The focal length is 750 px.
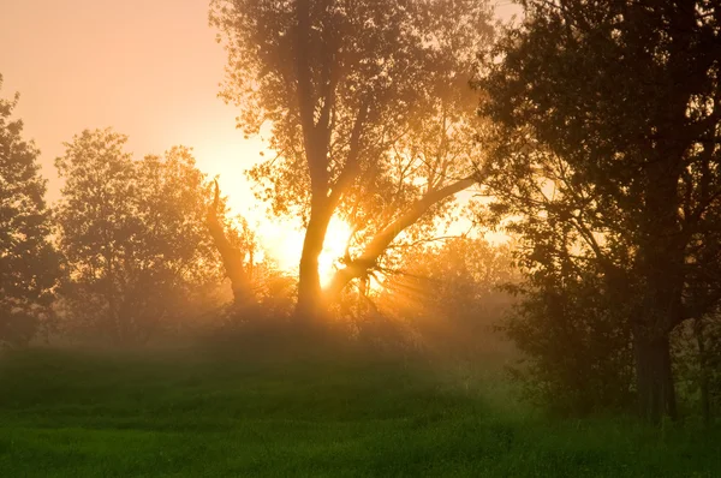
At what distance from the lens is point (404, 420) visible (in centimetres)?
2703

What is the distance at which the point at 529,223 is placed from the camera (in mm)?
23094

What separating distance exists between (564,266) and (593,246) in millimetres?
1025

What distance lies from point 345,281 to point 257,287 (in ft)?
26.9

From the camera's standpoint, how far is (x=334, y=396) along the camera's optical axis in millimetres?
34125

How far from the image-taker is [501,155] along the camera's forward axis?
77.1 feet

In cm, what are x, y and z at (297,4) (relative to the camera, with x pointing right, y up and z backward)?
(-404, 1505, -4800)

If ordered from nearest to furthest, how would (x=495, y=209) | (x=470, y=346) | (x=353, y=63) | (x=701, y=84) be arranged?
(x=701, y=84) → (x=495, y=209) → (x=353, y=63) → (x=470, y=346)

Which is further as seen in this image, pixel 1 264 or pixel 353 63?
pixel 1 264

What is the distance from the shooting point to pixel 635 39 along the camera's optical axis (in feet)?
62.9

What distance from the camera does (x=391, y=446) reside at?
67.4 feet

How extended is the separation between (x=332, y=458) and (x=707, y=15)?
14.7 m

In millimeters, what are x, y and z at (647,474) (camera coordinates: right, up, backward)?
(6007, -4949, -15703)

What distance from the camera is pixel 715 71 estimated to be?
62.7 feet

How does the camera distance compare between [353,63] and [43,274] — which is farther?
[43,274]

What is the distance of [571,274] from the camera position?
22.7 metres

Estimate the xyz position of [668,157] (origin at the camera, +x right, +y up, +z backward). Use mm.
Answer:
(8261, 2174, -20078)

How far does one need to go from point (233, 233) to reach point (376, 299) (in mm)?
21389

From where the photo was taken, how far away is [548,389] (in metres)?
24.2

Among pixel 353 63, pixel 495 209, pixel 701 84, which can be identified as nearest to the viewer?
pixel 701 84

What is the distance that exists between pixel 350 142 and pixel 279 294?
13306 mm

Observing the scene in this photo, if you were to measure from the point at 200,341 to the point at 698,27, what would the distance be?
4774 centimetres

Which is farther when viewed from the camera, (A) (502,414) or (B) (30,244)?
(B) (30,244)
